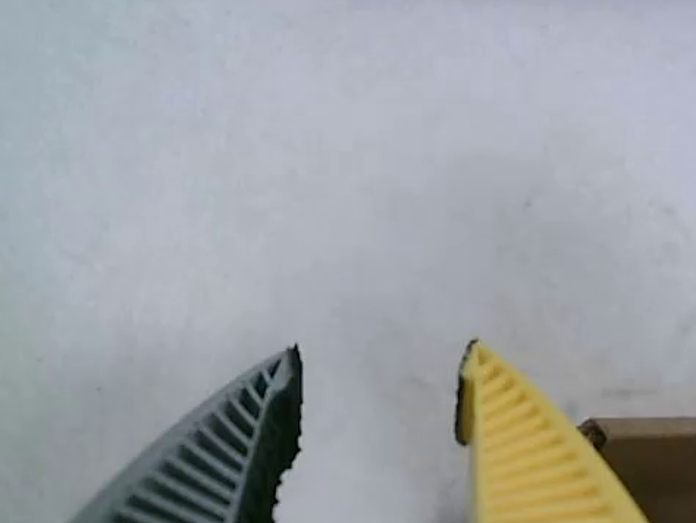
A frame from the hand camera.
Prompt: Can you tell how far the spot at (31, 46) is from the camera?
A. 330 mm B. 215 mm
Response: A

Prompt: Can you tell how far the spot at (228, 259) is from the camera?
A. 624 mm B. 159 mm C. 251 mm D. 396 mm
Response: C

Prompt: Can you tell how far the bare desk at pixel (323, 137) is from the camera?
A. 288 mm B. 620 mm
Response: A

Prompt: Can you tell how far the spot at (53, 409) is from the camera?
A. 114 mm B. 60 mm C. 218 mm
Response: C

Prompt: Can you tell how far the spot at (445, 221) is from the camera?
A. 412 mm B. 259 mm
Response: B

